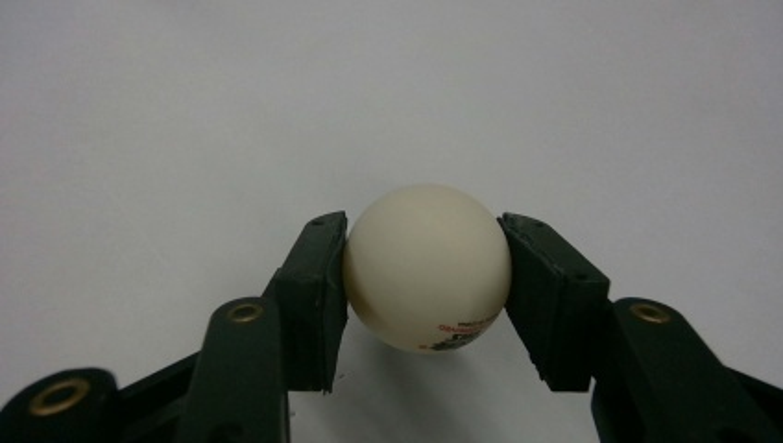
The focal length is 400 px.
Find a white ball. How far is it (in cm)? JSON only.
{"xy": [425, 266], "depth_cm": 7.4}
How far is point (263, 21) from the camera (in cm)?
18.9
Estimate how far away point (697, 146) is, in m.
0.187
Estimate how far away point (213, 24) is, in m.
0.184
